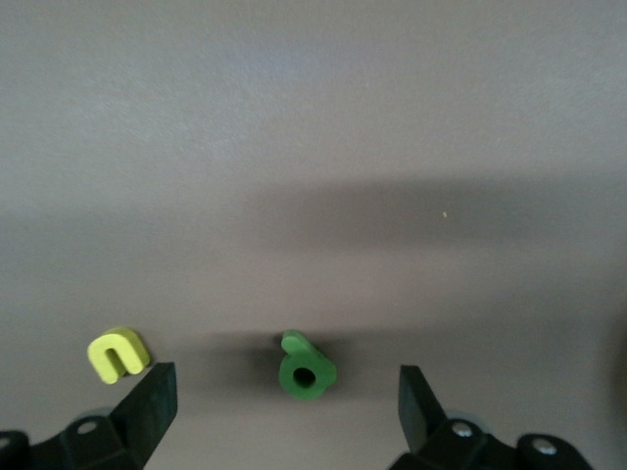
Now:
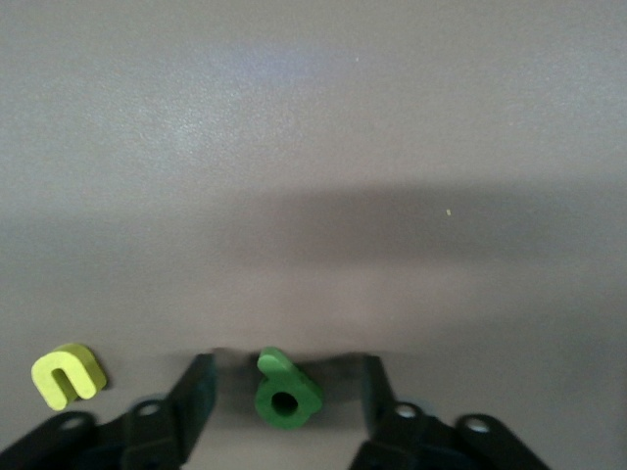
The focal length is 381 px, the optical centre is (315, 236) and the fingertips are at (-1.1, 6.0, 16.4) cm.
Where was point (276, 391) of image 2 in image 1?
[297, 367]
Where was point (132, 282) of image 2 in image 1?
[172, 274]
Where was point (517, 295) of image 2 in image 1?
[507, 280]
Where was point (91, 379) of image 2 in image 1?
[138, 357]
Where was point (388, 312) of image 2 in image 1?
[395, 296]
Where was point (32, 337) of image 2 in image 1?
[87, 322]
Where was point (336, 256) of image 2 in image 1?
[348, 247]
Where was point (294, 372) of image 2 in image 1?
[312, 350]
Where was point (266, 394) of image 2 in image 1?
[289, 369]
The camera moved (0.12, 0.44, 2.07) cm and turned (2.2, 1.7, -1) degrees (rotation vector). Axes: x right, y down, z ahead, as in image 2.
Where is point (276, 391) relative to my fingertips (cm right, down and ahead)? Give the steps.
Match in image 1: (297, 367)
Lens distortion: small
With the camera's turn undone = (297, 367) rotated by (-2.2, -1.7, 1) degrees = (283, 383)
Parallax in y = 383 - 391 = -8 px, too small to triangulate
Estimated depth ~ 15.2 cm
Right of the camera = (x - centre x) * depth / focal length = (276 - 315) * 15.2 / 381 = -1.6 cm
Down from the camera = (y - centre y) * depth / focal length = (391 - 236) * 15.2 / 381 = 6.2 cm
Offset = (right, down, depth) - fingertips = (-1.6, 6.2, 15.2) - (-1.1, 6.0, 16.4) = (-0.5, 0.2, -1.2) cm
Is that point where the fingertips would close? yes
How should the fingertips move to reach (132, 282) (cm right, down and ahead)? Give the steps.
Match in image 1: (172, 274)
Lens distortion: small
With the camera's turn undone = (172, 274) rotated by (-2.2, -1.7, 1) degrees = (157, 287)
Parallax in x = 157 - 132 = 25 px
Pixels from centre = 157 - 315 = -158 px
Depth = (focal length * move right - pixels from centre * move ahead) / parallax = (381 * 0.12 - (-158) * 2.07) / 25 = (45.72 - (-327.06)) / 25 = 372.78 / 25 = 14.9 cm
Right of the camera = (x - centre x) * depth / focal length = (132 - 315) * 14.9 / 381 = -7.2 cm
Down from the camera = (y - centre y) * depth / focal length = (282 - 236) * 14.9 / 381 = 1.8 cm
Offset = (right, down, depth) - fingertips = (-7.2, 1.8, 14.9) - (-1.1, 6.0, 16.4) = (-6.1, -4.2, -1.5) cm
Is that point where the fingertips would close? no
